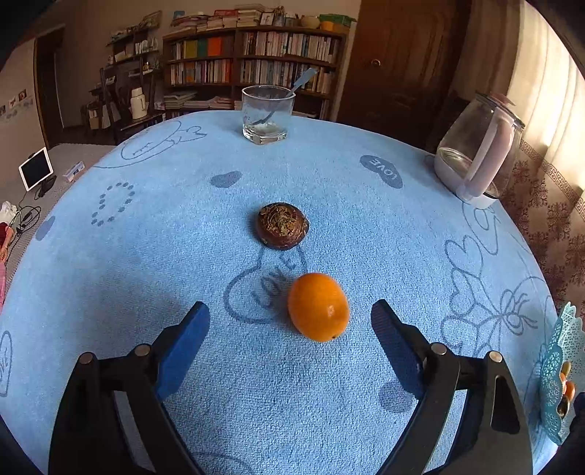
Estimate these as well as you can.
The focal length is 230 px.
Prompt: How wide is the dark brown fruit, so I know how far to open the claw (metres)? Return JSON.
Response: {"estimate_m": 0.043}

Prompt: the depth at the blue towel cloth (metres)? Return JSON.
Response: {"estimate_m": 0.109}

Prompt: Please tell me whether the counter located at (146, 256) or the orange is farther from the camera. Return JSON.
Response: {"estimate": "counter"}

